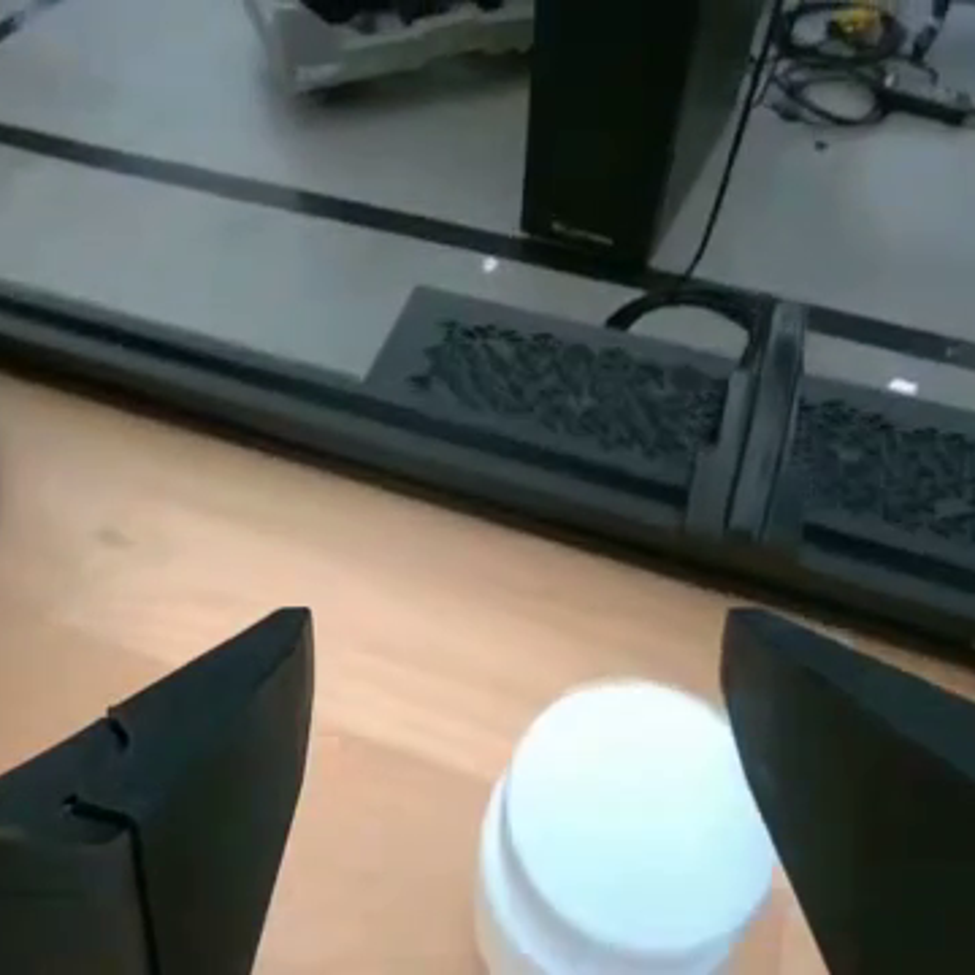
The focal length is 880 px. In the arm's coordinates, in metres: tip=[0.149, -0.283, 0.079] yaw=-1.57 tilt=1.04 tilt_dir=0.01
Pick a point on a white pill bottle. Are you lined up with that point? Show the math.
White pill bottle: at (626, 830)
Spot straight below the gripper: (490, 860)
Gap right in the picture ≈ 0.015 m
Gap up in the picture ≈ -0.017 m (measured parallel to the ground, though from here the point appears above the landing spot)
Picture right, in the arm's axes = (cos(yaw), sin(yaw)) = (cos(-1.57), sin(-1.57)) = (0.001, -1.000)
Picture up, in the arm's axes = (-sin(yaw), cos(yaw)) = (1.000, 0.001)
Move = gap right · picture right + gap up · picture up = 0.015 · (0.001, -1.000) + (-0.017) · (1.000, 0.001) = (-0.017, -0.015) m
Goal = tip + move = (0.149, -0.283) + (-0.017, -0.015) = (0.132, -0.298) m
Distance to move = √((-0.017)² + (-0.015)²) = 0.023 m
Lined up (within 0.02 m)? 0.023 ≥ 0.02, so no
